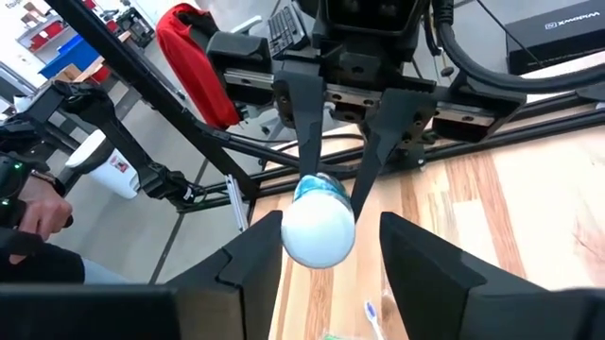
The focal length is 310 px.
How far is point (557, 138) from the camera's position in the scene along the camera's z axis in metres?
0.52

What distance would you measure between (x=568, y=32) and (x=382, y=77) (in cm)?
189.1

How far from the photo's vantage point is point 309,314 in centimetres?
53.4

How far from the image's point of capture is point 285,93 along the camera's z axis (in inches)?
7.12

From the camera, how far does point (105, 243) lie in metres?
2.72

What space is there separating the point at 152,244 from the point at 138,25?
332.6 centimetres

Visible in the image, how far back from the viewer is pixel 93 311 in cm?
3.5

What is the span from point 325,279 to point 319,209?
506 millimetres

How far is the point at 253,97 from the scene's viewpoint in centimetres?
22.4

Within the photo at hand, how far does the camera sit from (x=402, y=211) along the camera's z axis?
0.58m

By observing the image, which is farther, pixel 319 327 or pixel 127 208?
pixel 127 208

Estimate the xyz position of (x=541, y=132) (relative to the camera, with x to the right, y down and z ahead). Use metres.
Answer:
(0.415, -0.068, 0.530)

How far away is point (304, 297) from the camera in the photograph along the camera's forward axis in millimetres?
560

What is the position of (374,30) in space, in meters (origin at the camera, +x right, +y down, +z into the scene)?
(0.040, -0.078, 0.170)

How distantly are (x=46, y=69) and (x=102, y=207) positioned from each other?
60.04 inches

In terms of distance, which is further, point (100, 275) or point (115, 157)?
point (115, 157)

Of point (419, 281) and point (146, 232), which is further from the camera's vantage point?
point (146, 232)
